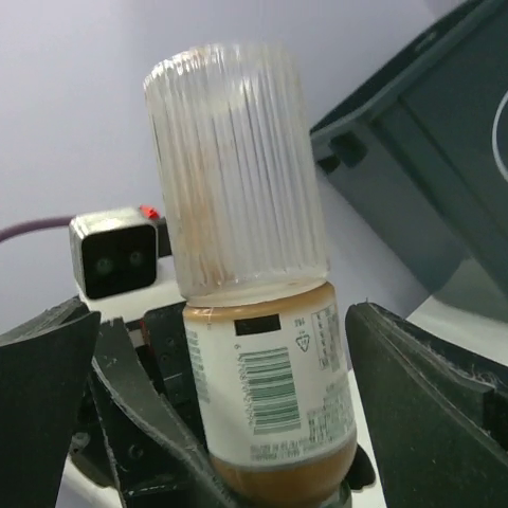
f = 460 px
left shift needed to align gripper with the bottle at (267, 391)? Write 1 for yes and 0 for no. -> 0
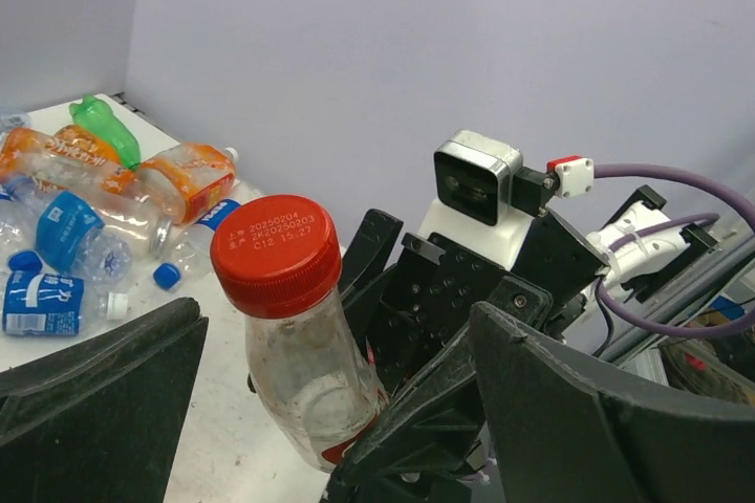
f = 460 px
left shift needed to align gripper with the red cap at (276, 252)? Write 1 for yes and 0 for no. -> 1
